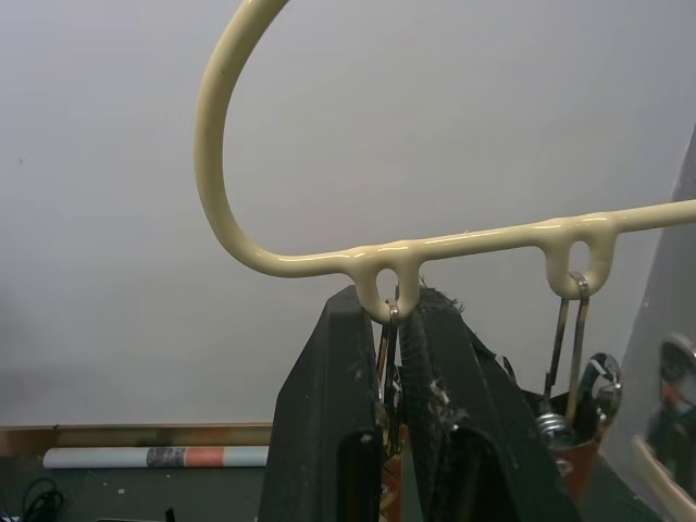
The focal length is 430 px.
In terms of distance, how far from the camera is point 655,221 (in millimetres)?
87

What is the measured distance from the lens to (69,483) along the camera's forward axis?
94.3 cm

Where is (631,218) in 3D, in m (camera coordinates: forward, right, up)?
(0.085, 0.058, 0.008)

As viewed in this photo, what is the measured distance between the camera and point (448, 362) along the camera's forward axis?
0.068 meters

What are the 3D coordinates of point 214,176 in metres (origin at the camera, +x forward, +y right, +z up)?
(0.072, -0.023, 0.014)

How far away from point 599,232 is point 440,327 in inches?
1.53

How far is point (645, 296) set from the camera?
32.74 inches

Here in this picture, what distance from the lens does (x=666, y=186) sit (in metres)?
0.765

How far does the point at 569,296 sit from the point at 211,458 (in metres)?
1.037

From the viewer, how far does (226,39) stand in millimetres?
65

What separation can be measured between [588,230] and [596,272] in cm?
1.0

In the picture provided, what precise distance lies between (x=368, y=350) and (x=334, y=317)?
0.011 metres

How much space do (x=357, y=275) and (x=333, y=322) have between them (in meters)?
0.012

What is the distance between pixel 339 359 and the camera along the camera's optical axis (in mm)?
70

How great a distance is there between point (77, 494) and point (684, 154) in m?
1.390

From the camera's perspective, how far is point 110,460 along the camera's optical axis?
95.7 cm

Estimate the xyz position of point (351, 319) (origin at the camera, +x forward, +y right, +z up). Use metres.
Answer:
(0.079, 0.001, -0.011)

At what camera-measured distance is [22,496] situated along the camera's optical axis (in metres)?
0.929
